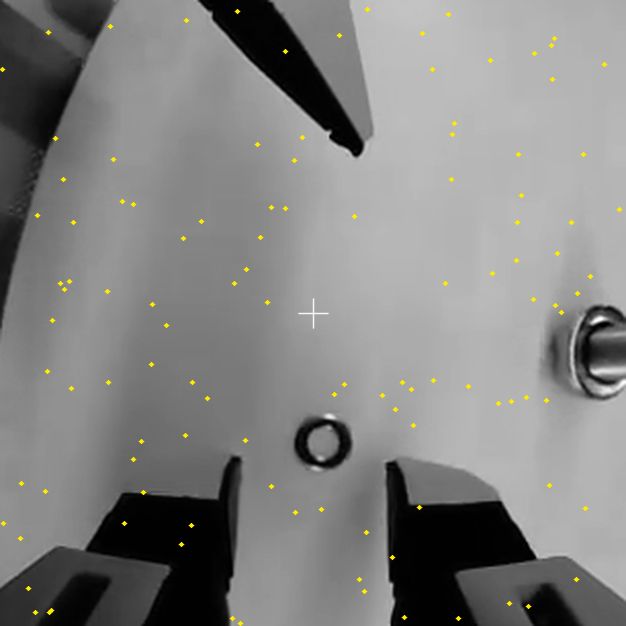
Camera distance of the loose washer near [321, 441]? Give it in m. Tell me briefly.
It's 0.14 m away.
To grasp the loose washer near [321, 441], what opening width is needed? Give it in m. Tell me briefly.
My estimate is 0.02 m.
